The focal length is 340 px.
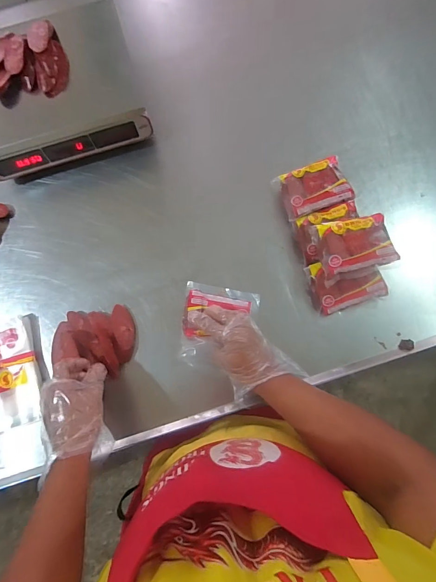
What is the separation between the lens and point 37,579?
1.257 feet

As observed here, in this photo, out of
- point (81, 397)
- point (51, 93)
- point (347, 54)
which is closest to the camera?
point (81, 397)

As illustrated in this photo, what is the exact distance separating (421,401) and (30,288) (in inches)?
60.03

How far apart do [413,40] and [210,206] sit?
0.65 meters

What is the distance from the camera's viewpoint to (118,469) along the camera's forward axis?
1360 millimetres

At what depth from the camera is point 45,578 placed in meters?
0.39

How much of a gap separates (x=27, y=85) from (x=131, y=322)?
499mm

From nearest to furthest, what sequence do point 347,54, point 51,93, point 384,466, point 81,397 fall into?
point 384,466 < point 81,397 < point 51,93 < point 347,54

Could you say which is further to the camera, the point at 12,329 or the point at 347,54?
the point at 347,54

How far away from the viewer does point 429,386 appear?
1.43 metres

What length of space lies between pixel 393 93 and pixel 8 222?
89.4 cm

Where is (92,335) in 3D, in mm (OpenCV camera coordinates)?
(-243, 87, 651)

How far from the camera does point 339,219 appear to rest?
0.65 meters

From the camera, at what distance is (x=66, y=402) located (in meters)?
0.53

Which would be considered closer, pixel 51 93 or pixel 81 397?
pixel 81 397

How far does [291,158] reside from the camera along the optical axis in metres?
0.70

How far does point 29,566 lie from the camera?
390 mm

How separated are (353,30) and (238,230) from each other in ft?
1.83

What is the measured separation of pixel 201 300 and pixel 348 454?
0.36m

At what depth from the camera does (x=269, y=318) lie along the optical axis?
66.8 cm

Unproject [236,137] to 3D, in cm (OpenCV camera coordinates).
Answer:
(4.0, -33.6, 73.0)

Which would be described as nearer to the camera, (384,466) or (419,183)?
(384,466)

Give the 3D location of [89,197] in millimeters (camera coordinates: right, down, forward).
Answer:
(-279, -204, 729)
